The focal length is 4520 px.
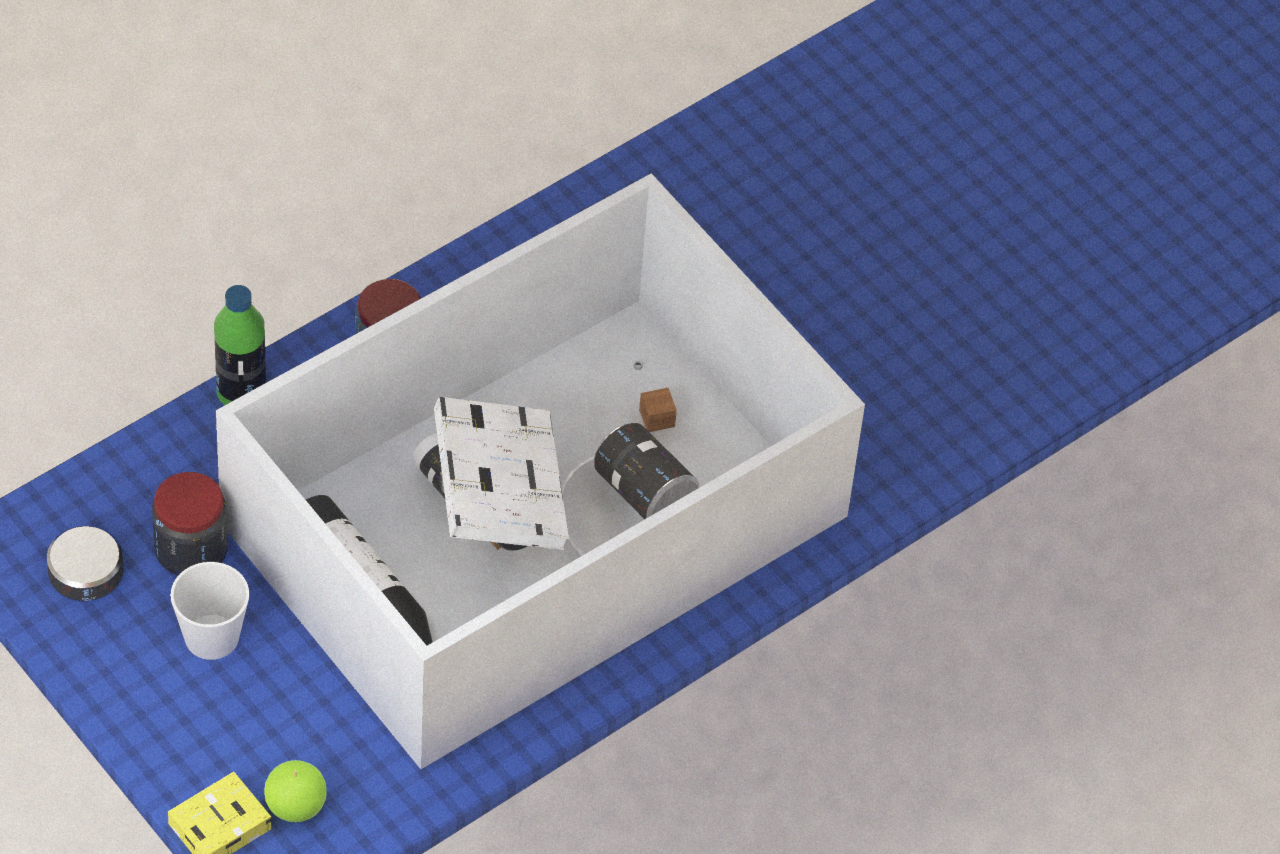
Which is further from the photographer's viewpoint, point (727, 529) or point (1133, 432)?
point (1133, 432)

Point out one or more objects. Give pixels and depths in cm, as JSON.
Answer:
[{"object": "cup", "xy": [210, 608], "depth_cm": 508.0}, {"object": "book", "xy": [500, 473], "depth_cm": 499.8}]

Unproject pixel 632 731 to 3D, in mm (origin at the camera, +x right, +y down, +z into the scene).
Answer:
(-10, 388, 5750)

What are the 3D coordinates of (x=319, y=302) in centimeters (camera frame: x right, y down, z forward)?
(-43.5, -16.9, 612.6)

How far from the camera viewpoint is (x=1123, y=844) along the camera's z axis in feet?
18.668

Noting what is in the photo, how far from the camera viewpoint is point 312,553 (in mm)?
4946

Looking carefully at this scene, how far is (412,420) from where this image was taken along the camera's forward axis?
524.6 centimetres

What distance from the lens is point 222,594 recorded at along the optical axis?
5061 millimetres

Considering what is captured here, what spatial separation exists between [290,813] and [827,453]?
72.6cm

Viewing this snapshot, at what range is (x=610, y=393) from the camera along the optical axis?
17.388ft

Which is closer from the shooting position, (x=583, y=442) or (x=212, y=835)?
(x=212, y=835)

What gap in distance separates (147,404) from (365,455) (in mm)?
854

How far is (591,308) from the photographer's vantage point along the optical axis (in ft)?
17.467

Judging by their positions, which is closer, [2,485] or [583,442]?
[583,442]

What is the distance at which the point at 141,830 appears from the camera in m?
5.628

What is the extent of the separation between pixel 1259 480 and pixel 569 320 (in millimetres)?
1178

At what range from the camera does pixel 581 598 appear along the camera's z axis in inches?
194.46

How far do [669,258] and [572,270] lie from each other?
0.115 m
